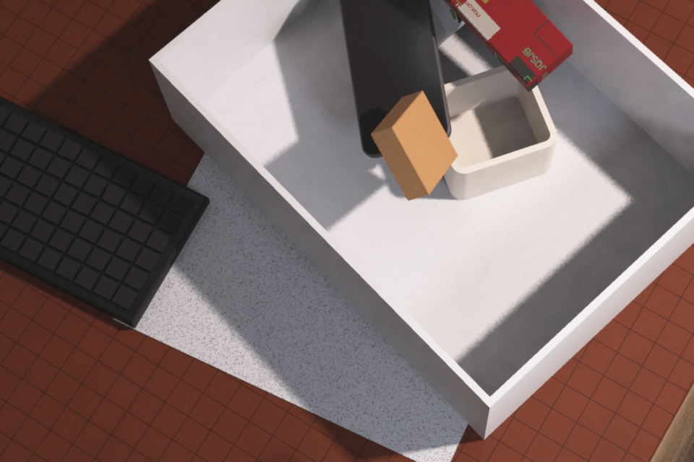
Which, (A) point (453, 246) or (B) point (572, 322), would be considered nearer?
(B) point (572, 322)

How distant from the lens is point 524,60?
1178 millimetres

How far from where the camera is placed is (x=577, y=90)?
1.293 metres

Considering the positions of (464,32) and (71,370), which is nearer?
(71,370)

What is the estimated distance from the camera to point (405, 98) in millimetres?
1188

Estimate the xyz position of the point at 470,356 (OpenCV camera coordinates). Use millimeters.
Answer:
(103, 105, 1217)

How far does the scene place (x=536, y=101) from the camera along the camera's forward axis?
122.5 centimetres

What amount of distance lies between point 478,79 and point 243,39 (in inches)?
8.35

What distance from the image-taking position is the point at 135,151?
4.262 feet

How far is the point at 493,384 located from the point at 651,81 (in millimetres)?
283

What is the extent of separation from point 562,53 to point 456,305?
230mm

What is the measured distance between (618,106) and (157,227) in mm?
419

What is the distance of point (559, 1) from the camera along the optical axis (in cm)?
123.1

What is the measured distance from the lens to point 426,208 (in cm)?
126.3

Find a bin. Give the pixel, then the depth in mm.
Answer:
(497, 131), 1281 mm

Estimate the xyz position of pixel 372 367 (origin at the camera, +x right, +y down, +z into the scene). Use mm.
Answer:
(22, 114, 1220)

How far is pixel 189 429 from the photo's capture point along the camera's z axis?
1.211 meters

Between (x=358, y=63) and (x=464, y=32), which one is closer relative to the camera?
(x=358, y=63)
